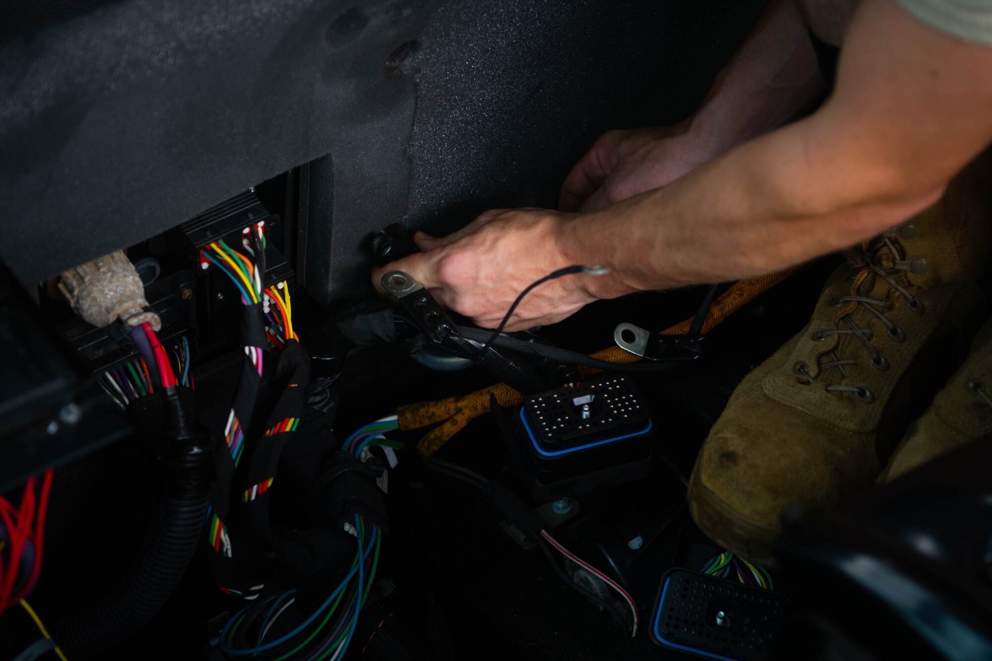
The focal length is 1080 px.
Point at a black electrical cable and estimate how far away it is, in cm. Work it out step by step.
Pixel: (155, 545)
Opposite edges: (91, 656), (190, 392)
Span in the image = √((190 − 91)² + (656 − 392)²) = 282 px
Actual span ≈ 19.0 cm
Depth = focal length × actual span ÷ span in the image = 1080 × 19.0 ÷ 282 = 72.8 cm
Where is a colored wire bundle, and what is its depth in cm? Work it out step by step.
Pixel: (242, 273)
Opposite edges: (246, 229), (260, 374)
Span in the image = √((260 − 246)² + (374 − 229)²) = 146 px
Actual span ≈ 10.3 cm
Depth = focal length × actual span ÷ span in the image = 1080 × 10.3 ÷ 146 = 76.2 cm
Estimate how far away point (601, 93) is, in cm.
93.7
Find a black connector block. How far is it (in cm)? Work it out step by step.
Pixel: (579, 437)
Opposite edges: (510, 449), (652, 425)
Span in the image = √((652 − 510)² + (449 − 425)²) = 144 px
Actual span ≈ 11.4 cm
Depth = focal length × actual span ÷ span in the image = 1080 × 11.4 ÷ 144 = 85.5 cm
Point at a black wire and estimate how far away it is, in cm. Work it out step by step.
Pixel: (569, 354)
Opposite edges: (458, 332), (694, 358)
Span in the image = √((694 − 458)² + (358 − 332)²) = 237 px
Actual span ≈ 19.2 cm
Depth = focal length × actual span ÷ span in the image = 1080 × 19.2 ÷ 237 = 87.5 cm
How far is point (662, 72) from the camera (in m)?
0.972
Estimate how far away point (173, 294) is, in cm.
76.7
